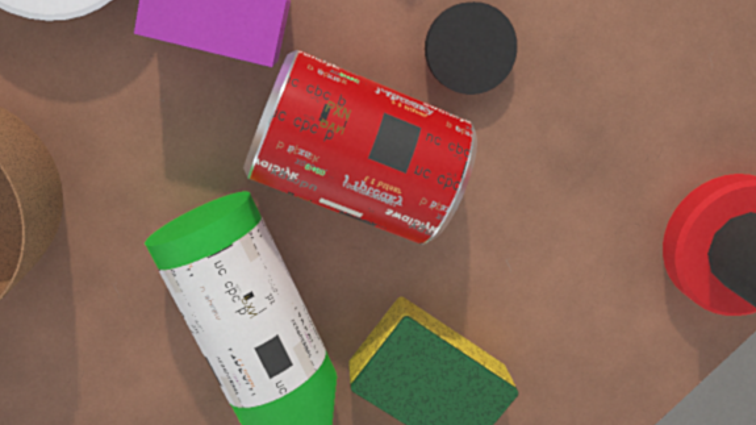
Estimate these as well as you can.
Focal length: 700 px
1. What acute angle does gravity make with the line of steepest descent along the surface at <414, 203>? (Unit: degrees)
Approx. 74 deg
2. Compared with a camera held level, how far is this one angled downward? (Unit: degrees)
Approx. 73 deg
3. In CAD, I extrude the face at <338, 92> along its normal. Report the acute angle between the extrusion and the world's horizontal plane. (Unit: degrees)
Approx. 43 deg
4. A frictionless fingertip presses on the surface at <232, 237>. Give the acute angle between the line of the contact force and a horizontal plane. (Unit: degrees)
Approx. 54 deg
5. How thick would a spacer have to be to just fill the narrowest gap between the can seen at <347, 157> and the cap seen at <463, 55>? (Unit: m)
Approx. 0.017 m
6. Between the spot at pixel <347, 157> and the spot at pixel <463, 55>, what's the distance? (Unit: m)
Approx. 0.103 m
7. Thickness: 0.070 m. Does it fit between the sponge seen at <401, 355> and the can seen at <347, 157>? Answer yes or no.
No
